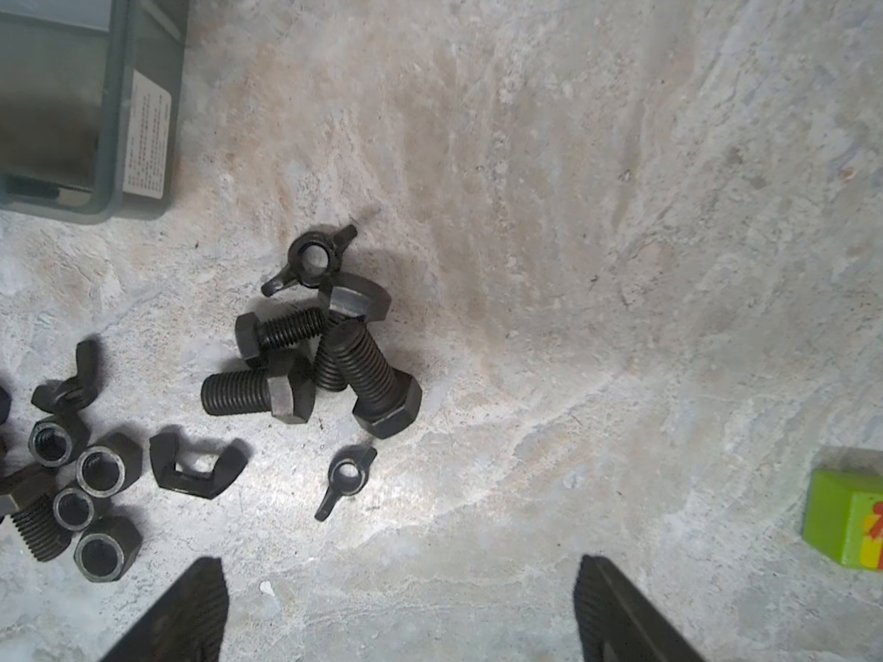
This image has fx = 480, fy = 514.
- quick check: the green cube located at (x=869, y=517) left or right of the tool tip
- right
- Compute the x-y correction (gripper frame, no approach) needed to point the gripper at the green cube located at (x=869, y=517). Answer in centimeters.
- 17.5 cm to the right, then 6.0 cm down
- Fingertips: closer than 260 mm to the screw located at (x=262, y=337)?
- yes
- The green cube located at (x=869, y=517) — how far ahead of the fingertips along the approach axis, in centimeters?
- 6.6 cm
